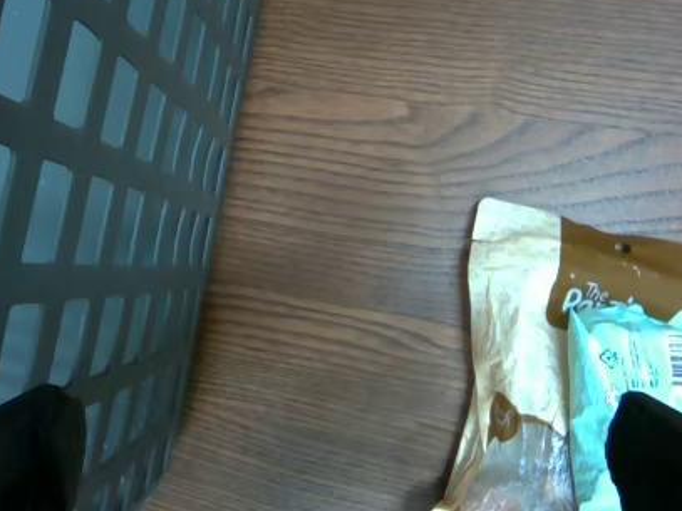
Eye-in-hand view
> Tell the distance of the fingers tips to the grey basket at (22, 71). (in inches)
3.9 inches.
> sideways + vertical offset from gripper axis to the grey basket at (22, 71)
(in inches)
2.7 inches to the left, 2.0 inches up.
